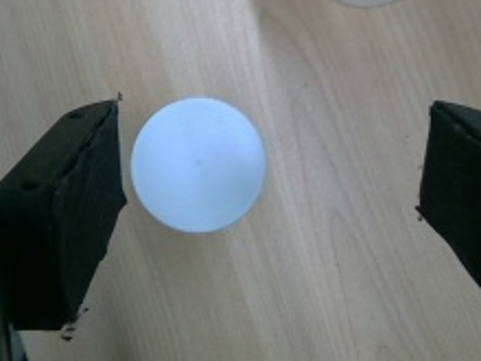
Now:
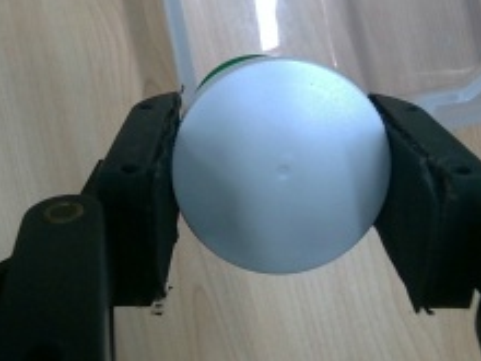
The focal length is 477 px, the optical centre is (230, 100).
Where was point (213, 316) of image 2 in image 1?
[358, 249]
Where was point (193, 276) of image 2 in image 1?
[327, 198]
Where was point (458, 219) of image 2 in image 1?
on the gripper
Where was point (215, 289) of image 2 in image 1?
[357, 213]
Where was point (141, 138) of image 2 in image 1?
on the gripper
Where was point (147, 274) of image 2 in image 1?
on the gripper
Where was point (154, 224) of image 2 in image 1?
on the gripper
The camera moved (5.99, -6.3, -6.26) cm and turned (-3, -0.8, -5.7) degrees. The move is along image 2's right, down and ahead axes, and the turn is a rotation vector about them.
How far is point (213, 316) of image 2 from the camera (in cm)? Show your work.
In image 1: (358, 249)
Lens distortion: small
Without the rotation = (358, 249) rotated by (3, 0.8, 5.7) degrees = (349, 235)
Disparity in x = 349 - 213 = 136 px
Pixels from centre = 349 - 230 = 119 px
Depth = (focal length * move right - pixels from centre * move ahead) / disparity = (477 * 5.99 - 119 * (-6.26)) / 136 = (2857.23 - (-744.94)) / 136 = 3602.17 / 136 = 26.5 cm
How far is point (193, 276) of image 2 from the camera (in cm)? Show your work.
In image 1: (327, 198)
Lens distortion: small
Without the rotation = (327, 198) rotated by (3, 0.8, 5.7) degrees = (324, 182)
Disparity in x = 324 - 193 = 131 px
Pixels from centre = 324 - 230 = 94 px
Depth = (focal length * move right - pixels from centre * move ahead) / disparity = (477 * 5.99 - 94 * (-6.26)) / 131 = (2857.23 - (-588.44)) / 131 = 3445.67 / 131 = 26.3 cm
